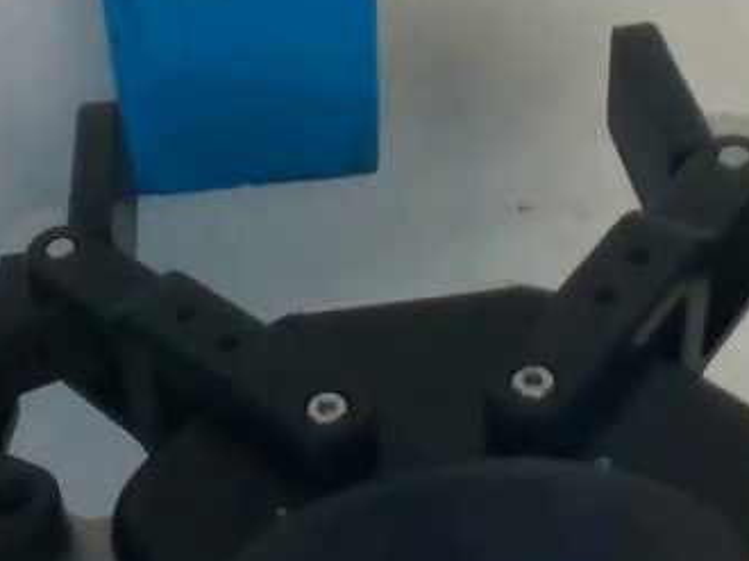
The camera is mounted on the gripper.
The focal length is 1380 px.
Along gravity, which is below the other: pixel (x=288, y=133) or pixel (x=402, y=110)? It's pixel (x=402, y=110).
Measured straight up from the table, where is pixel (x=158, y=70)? It's 2.0 inches up.
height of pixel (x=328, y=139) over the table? It's 2.0 inches up.
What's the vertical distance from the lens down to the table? The camera is at 10.5 inches.
